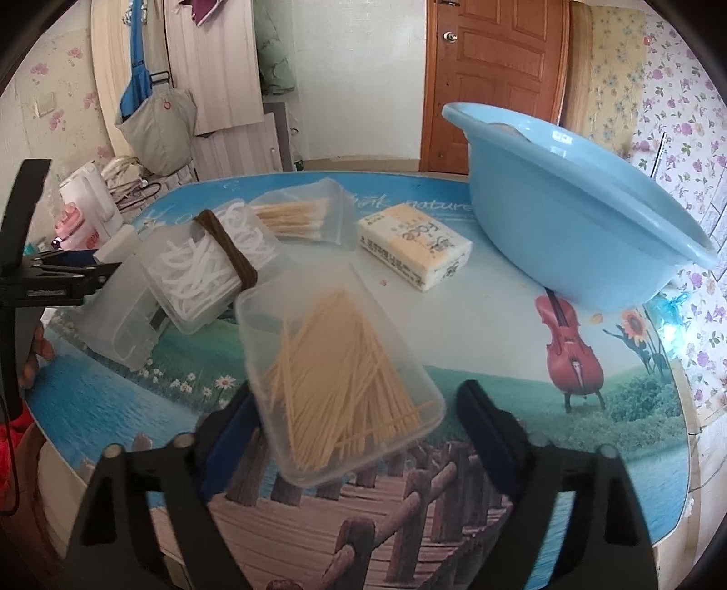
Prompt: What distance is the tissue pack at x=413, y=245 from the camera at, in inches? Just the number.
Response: 6.2

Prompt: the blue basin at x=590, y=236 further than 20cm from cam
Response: no

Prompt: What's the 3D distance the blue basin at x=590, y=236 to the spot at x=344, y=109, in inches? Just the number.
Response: 61.7

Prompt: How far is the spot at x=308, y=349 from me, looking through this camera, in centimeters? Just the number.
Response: 12.0

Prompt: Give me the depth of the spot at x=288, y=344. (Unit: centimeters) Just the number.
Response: 12.2

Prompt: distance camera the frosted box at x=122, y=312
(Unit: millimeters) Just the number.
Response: 116

